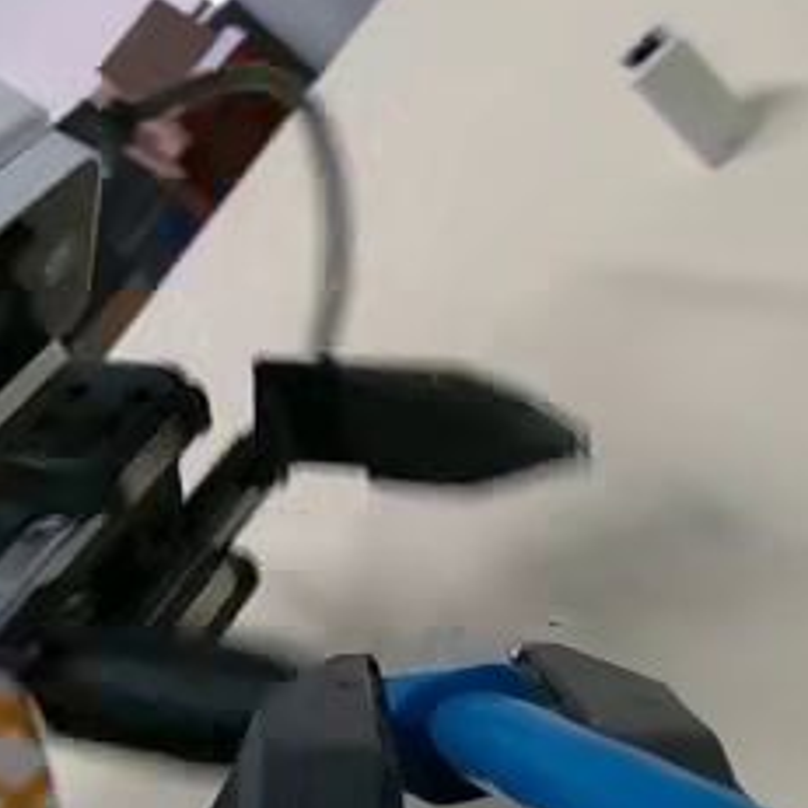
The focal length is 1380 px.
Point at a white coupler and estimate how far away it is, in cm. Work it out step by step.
Location: (690, 92)
Edges: (639, 42), (740, 144)
Size in the image = sqrt((740 - 639)**2 + (144 - 42)**2) = 144 px
Actual size ~ 4.1 cm
Distance = focal length * actual size / size in the image = 1380 * 4.1 / 144 = 39.3 cm
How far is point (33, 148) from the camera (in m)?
0.234
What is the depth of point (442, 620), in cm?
35.5
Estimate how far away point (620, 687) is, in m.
0.091
